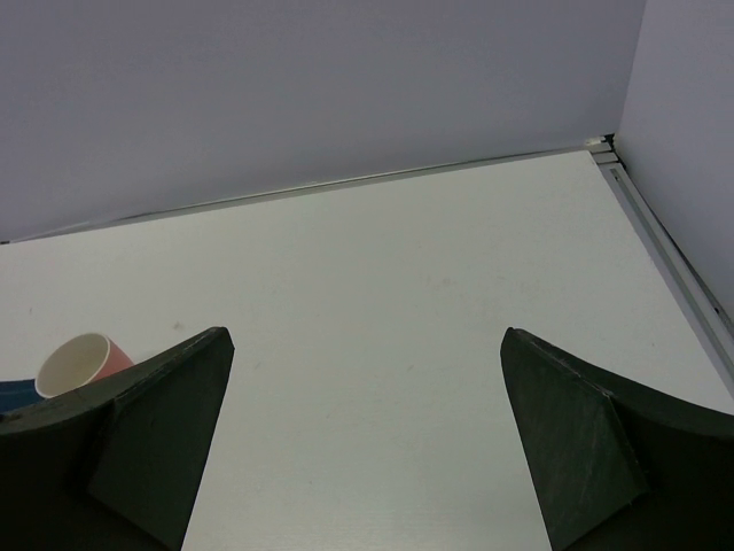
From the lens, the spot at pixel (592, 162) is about 67.4 cm away.
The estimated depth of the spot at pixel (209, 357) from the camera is 13.1 cm.
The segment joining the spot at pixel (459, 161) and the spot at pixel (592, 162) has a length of 20.4 cm.
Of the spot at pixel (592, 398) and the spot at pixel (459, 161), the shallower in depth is the spot at pixel (592, 398).
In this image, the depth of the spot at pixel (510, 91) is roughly 67.0 cm.
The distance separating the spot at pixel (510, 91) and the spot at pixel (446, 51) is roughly 11.9 cm.
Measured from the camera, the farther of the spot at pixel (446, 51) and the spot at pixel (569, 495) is the spot at pixel (446, 51).
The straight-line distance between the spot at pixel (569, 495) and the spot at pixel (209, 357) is 9.9 cm.
